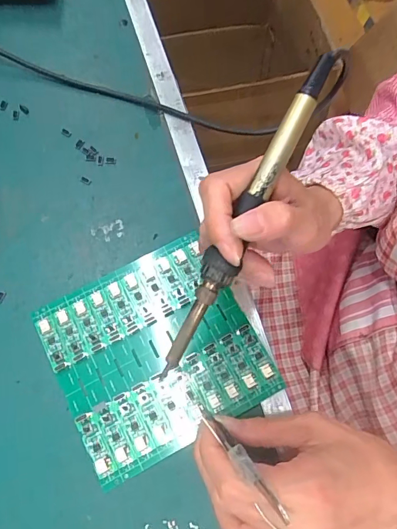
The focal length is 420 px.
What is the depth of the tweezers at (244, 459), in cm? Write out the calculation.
Edge pixels: (205, 409), (287, 524)
Physical size across the line of sight ≈ 7.8 cm
Size in pixels = sqrt((287 - 205)^2 + (524 - 409)^2) = 141 px
Depth = focal length * physical size / size in pixels = 420 * 7.8 / 141 = 23.2 cm
